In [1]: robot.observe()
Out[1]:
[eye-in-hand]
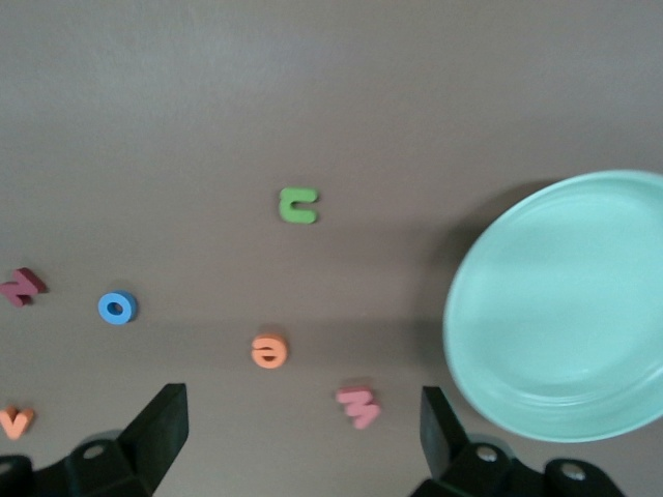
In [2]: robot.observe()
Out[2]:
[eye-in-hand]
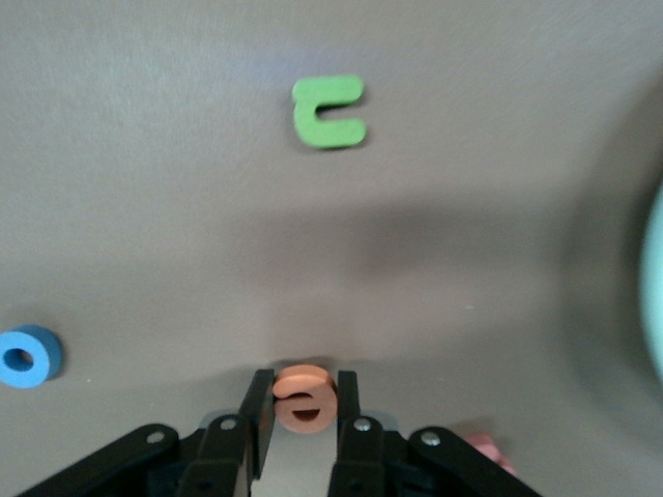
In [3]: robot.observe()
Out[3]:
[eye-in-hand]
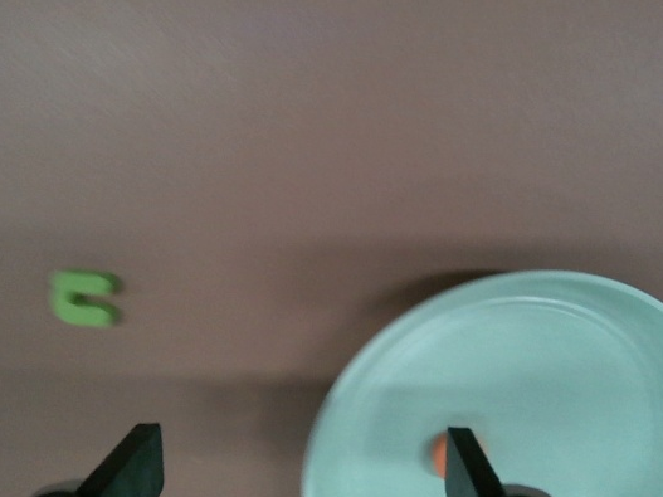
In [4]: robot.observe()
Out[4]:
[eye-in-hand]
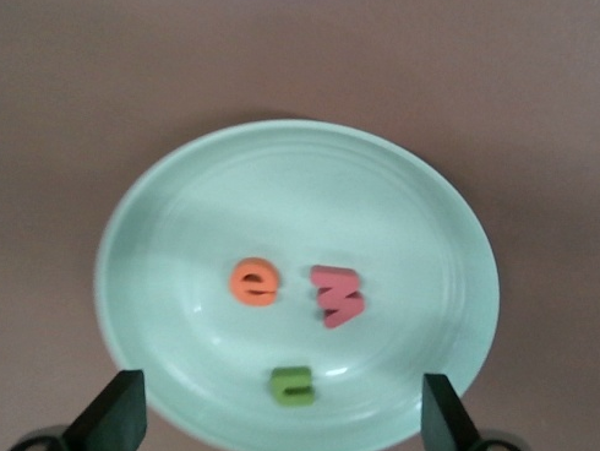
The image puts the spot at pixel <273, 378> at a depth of 28 cm.
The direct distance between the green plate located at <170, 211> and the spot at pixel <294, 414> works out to 14 cm.
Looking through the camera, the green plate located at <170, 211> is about 24 cm away.
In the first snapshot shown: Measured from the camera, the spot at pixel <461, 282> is 27 cm away.
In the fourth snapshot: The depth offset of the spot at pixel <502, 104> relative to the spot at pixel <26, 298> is -7 cm.
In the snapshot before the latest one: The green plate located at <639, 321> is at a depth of 21 cm.
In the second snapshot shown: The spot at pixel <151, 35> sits 14 cm from the camera.
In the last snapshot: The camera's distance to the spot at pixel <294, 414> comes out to 29 cm.
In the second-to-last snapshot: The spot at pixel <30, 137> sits 21 cm from the camera.
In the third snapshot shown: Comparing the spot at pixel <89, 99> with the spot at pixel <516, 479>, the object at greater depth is the spot at pixel <516, 479>.
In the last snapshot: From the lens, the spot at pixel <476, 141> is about 22 cm away.
